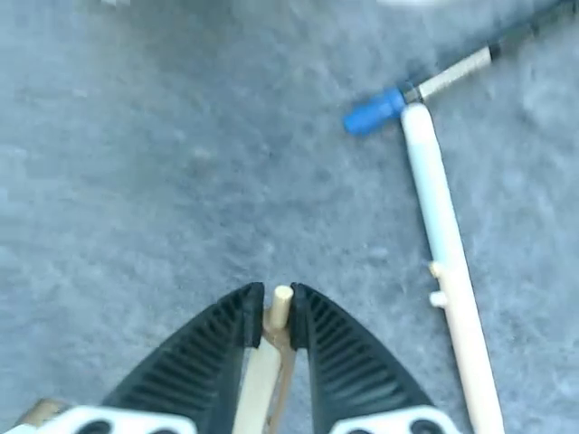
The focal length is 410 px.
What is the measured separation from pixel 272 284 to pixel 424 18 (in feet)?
0.43

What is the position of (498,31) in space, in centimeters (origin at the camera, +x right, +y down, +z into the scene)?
(7.8, -7.3, 16.0)

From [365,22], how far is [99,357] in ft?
0.68

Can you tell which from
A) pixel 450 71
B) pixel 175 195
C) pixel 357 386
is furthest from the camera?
pixel 175 195

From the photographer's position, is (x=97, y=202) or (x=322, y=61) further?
(x=97, y=202)

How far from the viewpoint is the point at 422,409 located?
79 millimetres

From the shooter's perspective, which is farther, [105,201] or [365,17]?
[105,201]

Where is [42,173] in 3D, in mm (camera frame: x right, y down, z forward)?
(-136, -23, 217)

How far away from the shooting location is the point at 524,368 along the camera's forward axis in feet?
0.54

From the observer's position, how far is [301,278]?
0.18m

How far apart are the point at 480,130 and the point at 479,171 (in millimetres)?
16

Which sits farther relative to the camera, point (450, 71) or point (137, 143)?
point (137, 143)

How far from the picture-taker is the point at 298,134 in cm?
18.0

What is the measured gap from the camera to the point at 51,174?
215 mm

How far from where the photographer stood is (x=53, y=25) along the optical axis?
0.21m

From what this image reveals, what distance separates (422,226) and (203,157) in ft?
0.34

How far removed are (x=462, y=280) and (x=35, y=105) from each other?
0.23m

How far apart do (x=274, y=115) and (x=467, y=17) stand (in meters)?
0.09

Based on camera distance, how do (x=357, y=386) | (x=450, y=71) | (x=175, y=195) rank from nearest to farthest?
1. (x=357, y=386)
2. (x=450, y=71)
3. (x=175, y=195)

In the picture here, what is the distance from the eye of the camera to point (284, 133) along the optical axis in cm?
18.1

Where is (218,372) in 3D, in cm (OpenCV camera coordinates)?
(-1.8, 3.5, 9.1)

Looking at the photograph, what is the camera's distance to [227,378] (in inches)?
3.74

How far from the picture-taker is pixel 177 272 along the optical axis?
20.0 centimetres
